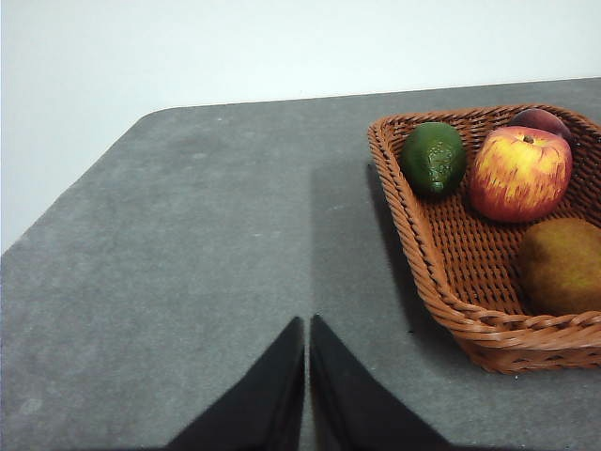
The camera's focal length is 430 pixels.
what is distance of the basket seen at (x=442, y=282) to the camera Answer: roughly 8.5 in
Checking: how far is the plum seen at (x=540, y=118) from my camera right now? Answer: roughly 14.4 in
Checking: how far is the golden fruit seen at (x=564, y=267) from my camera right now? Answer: roughly 9.3 in
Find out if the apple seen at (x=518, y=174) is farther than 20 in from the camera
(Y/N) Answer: N
